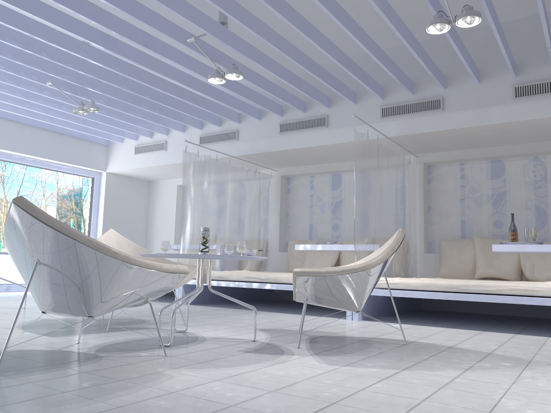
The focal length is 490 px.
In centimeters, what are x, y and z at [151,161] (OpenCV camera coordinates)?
(-196, -71, 779)

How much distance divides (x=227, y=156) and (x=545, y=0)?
4143 mm

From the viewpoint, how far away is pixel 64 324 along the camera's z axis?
3701 mm

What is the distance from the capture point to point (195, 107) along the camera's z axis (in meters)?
6.65

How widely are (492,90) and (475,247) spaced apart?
6.00 feet

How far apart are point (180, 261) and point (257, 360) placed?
11.6ft

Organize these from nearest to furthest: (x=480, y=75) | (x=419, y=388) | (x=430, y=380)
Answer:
(x=419, y=388) → (x=430, y=380) → (x=480, y=75)

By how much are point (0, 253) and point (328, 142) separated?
3.76m

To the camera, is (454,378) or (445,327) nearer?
(454,378)

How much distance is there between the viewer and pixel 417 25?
17.3ft

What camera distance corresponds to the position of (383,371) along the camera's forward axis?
7.61 ft

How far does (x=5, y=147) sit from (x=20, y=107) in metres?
0.63

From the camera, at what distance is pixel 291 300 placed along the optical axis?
23.2 ft

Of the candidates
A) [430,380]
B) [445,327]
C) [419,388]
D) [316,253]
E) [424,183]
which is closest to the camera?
[419,388]

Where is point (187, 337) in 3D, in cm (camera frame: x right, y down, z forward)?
(-57, 86, 322)

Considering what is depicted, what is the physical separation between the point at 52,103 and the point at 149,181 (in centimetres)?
297

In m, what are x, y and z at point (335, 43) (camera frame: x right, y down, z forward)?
(0.70, -1.90, 5.73)

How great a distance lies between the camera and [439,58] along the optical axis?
17.9 ft

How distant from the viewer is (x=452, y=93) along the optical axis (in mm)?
5338

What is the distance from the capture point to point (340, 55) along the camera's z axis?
15.8 ft

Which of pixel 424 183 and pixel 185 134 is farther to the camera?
pixel 185 134

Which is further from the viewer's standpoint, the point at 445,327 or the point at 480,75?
the point at 480,75

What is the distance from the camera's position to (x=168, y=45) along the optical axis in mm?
4793
